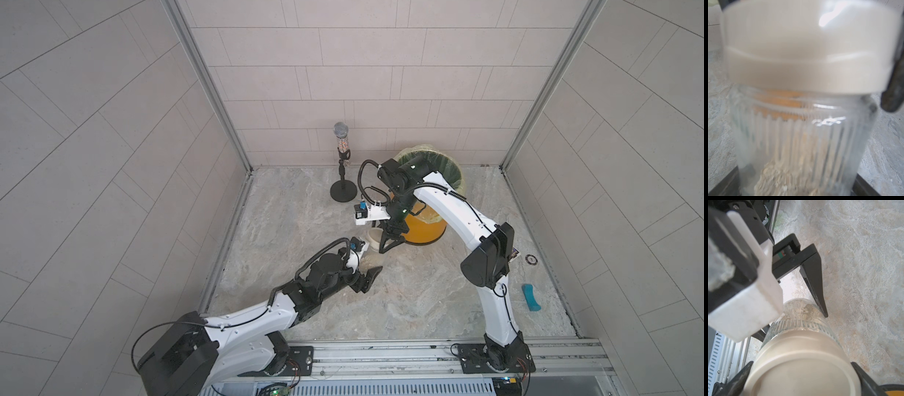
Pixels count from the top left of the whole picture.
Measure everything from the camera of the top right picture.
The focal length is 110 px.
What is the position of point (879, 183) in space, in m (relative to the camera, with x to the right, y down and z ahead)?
(0.140, 0.155, 0.223)

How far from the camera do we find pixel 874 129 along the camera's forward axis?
311mm

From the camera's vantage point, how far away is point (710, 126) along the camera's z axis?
0.694 ft

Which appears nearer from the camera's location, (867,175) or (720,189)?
(720,189)

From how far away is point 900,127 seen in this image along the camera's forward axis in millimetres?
337

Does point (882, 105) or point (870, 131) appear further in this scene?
point (870, 131)

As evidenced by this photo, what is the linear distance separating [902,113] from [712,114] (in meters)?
0.536

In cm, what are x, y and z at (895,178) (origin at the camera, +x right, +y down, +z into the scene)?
(17.8, 15.2, 23.8)

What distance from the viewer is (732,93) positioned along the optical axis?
0.870 ft

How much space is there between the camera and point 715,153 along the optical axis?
0.603 feet

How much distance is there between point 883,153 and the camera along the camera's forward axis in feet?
0.879

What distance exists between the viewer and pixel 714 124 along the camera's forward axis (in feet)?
0.712

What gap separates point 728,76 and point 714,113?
0.136 m

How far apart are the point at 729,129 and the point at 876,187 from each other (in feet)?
1.035

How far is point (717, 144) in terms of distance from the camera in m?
0.194

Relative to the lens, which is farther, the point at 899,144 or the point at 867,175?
the point at 899,144

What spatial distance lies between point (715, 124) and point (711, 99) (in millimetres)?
76

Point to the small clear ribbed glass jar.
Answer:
(802,135)
